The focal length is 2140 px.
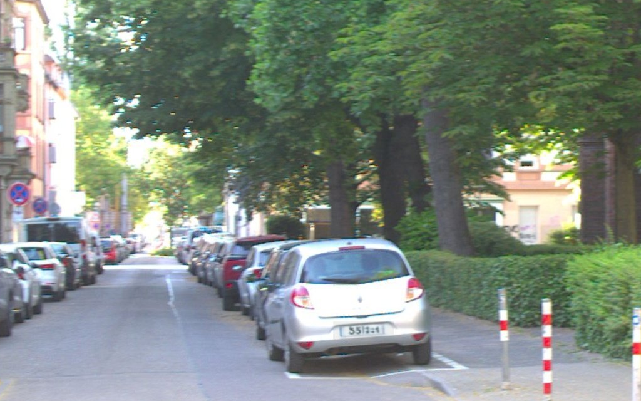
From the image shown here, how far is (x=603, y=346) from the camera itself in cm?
2614

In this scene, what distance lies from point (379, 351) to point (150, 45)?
133ft

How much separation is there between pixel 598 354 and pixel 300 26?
14.1 metres

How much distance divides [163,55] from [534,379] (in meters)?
34.3

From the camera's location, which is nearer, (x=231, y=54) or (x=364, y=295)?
(x=364, y=295)

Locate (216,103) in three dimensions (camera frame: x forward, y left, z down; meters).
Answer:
(63.52, 3.07, -2.84)

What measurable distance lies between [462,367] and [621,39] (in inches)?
360

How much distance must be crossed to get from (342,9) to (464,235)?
786 centimetres

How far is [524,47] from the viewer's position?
105 ft

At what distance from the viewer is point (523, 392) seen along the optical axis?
20.5 m

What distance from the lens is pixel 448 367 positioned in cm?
2377

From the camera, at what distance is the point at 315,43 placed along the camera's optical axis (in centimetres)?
3788

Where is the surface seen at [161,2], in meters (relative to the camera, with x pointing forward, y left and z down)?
(52.69, 3.90, -4.80)

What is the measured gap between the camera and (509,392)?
20766 millimetres

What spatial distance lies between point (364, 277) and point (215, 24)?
29338 mm

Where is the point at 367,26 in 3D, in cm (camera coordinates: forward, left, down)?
(3551, -77, -286)

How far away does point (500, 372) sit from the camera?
74.5 ft

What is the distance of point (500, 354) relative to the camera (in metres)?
25.8

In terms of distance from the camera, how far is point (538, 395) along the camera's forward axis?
20386 millimetres
